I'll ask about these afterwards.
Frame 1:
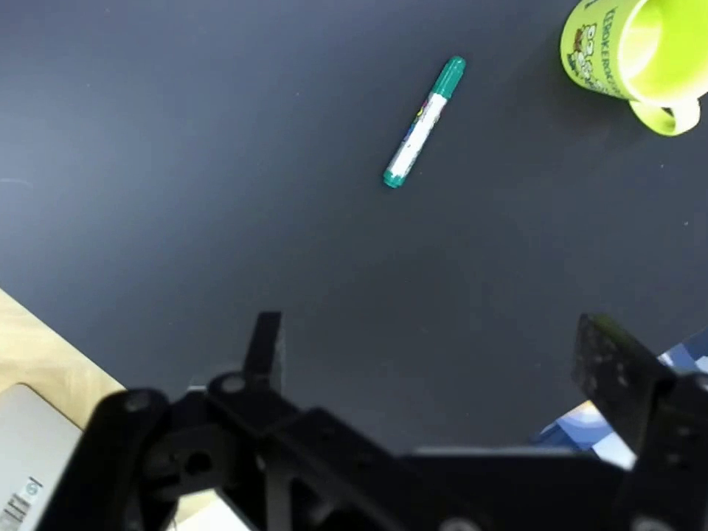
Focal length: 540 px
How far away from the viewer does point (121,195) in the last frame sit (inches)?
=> 19.1 in
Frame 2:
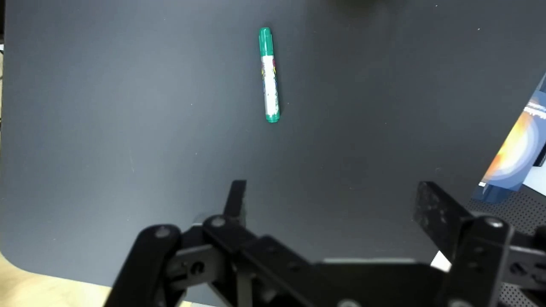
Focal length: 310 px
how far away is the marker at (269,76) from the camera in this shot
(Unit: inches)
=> 15.8 in
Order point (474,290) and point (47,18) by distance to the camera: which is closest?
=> Point (474,290)
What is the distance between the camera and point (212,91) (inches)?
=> 16.5 in
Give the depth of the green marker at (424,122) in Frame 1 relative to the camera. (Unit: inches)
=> 18.3 in
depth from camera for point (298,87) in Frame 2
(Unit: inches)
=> 16.8 in
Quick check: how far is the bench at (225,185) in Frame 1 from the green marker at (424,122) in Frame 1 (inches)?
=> 7.3 in
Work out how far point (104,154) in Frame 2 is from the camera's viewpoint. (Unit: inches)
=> 17.3 in
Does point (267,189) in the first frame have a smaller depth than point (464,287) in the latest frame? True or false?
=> False
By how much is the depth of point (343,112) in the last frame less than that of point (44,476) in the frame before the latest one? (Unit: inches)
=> 35.1 in
